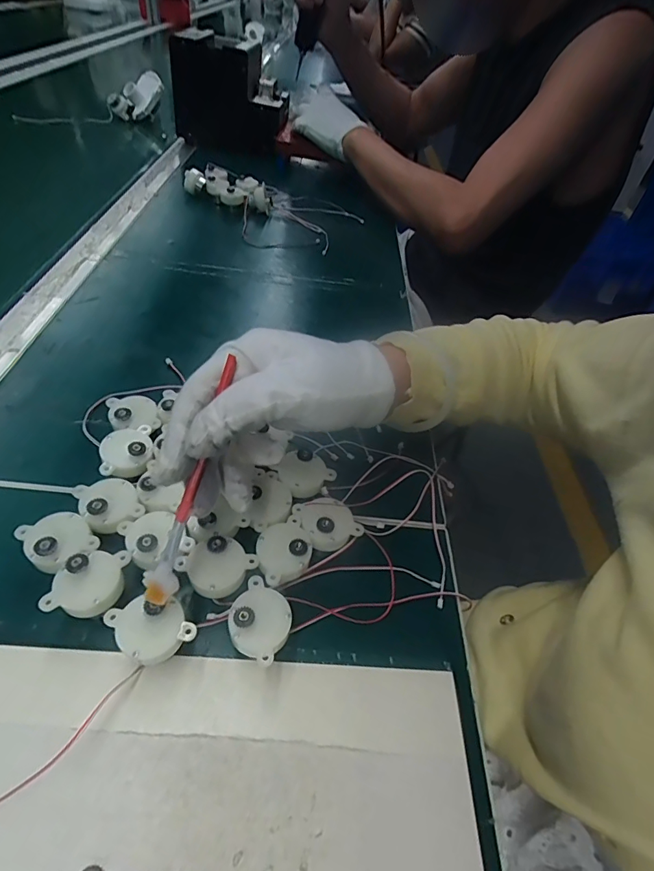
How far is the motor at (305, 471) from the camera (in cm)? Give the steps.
Edge pixels: (286, 453), (320, 492)
Actual size ≈ 3.4 cm
Size in the image = √((320 - 286)² + (492 - 453)²) = 52 px
Focal length ≈ 450 px
Distance = focal length · actual size / size in the image = 450 · 3.4 / 52 = 29.4 cm
